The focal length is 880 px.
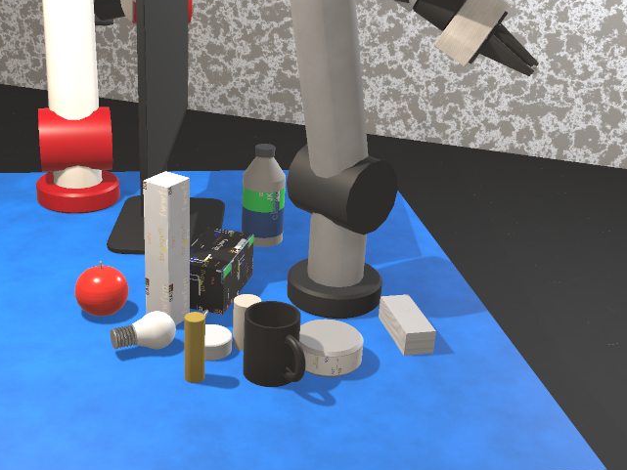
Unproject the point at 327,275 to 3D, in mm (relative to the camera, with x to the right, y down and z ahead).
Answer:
(18, 54, 1172)

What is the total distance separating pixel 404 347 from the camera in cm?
109.0

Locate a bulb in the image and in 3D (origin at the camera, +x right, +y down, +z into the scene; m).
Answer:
(146, 332), at (-0.200, 0.117, 1.045)

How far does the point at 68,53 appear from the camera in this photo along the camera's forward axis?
1.396 metres

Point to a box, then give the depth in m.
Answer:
(167, 244), 1.067 m

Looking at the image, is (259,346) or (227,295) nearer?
(259,346)

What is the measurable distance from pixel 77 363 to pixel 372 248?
527mm

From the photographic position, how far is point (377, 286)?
1.188m

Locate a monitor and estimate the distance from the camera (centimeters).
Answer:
[160,111], 121.3 centimeters

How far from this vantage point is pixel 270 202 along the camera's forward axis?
1.336 meters

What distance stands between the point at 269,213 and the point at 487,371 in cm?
43.7

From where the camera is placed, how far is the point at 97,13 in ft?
5.905

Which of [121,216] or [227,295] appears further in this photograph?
[121,216]

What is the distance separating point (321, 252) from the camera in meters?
1.165

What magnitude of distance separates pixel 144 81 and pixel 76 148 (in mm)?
405

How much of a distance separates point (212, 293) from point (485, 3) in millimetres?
655

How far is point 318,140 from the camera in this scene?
108.8 centimetres

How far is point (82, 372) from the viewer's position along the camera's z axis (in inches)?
39.94

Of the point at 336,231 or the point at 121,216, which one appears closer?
the point at 336,231

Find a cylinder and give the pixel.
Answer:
[195,347]

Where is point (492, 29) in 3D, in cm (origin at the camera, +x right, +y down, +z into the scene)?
(28.4, -32.7, 140.4)
